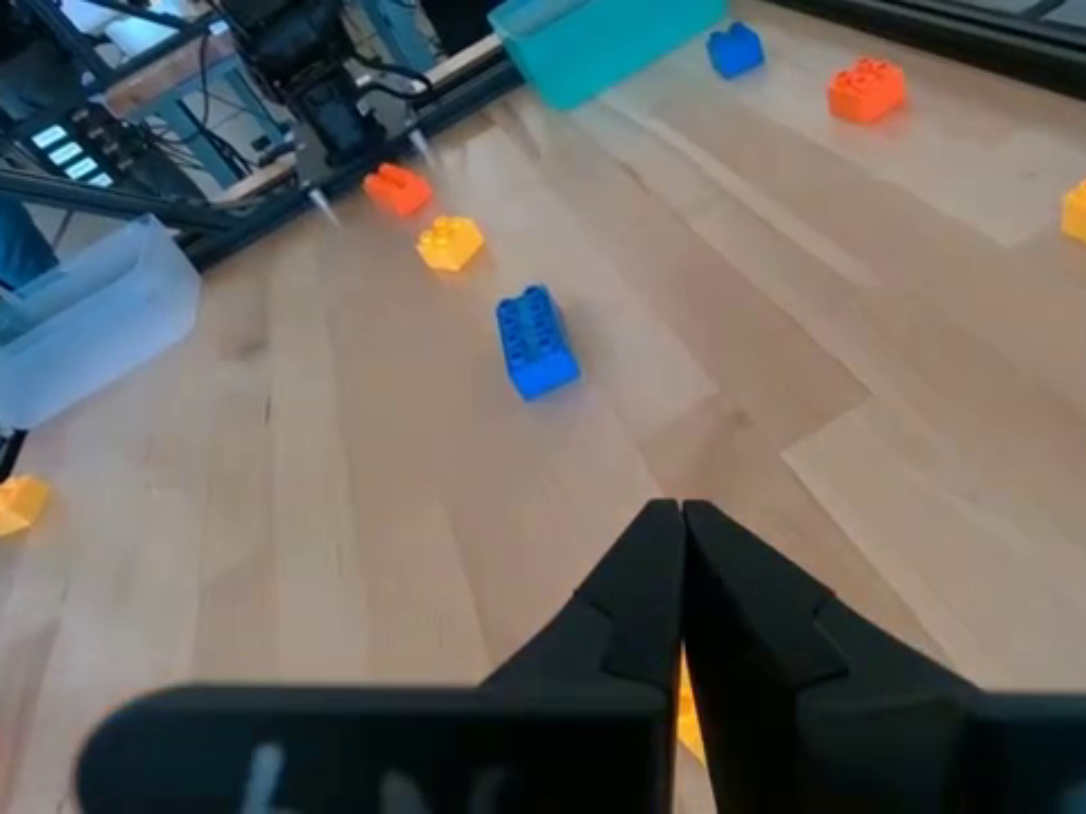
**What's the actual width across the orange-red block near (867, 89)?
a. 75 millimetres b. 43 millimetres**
b.

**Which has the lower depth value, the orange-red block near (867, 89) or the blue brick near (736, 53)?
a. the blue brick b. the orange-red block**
b.

